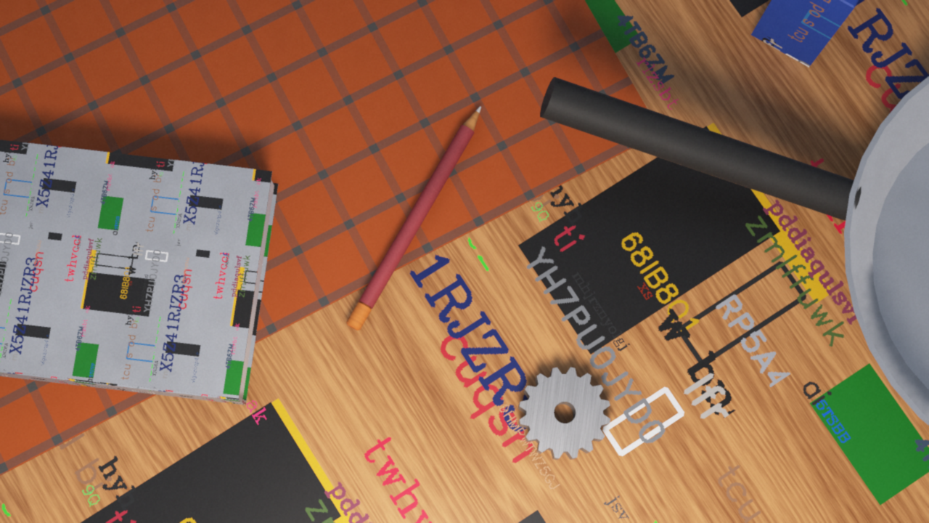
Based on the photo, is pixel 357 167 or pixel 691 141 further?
pixel 357 167

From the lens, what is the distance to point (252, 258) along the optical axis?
0.73 meters

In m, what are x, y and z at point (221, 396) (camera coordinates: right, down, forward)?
(-0.126, 0.070, 0.719)

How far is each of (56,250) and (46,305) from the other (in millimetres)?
29

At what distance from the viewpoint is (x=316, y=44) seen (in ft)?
2.58

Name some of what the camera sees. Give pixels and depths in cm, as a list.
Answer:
- gear (572, 397): 73.3 cm

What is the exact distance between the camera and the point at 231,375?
721 mm

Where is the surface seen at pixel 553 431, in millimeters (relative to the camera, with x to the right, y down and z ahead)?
(47, 89, 729)

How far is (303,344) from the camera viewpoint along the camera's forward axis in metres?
0.75

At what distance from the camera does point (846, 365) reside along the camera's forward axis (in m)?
0.75

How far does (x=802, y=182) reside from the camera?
72.1cm

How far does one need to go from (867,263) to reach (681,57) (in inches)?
6.07

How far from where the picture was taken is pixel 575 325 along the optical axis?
756mm

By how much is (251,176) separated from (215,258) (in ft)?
0.16

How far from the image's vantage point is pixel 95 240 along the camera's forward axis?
734 mm

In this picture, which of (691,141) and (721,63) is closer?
(691,141)

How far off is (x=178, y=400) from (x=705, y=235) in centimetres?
30.0
